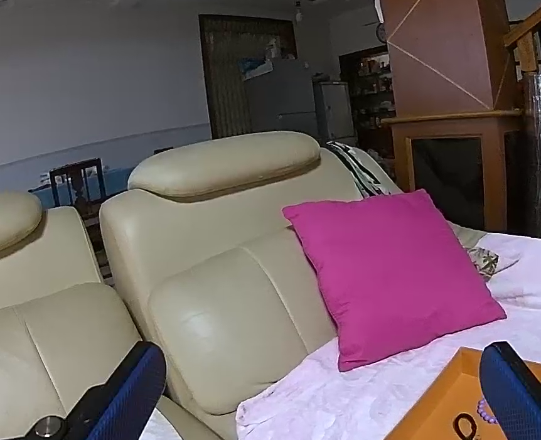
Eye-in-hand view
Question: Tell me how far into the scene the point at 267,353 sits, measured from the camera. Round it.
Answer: 71 cm

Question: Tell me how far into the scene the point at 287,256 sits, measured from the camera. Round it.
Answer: 83 cm

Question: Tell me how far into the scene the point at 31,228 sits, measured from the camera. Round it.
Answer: 78 cm

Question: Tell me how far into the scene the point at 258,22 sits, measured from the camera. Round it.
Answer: 498 cm

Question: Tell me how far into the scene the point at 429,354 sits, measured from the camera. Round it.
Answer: 66 cm

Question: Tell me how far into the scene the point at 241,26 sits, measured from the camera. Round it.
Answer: 482 cm

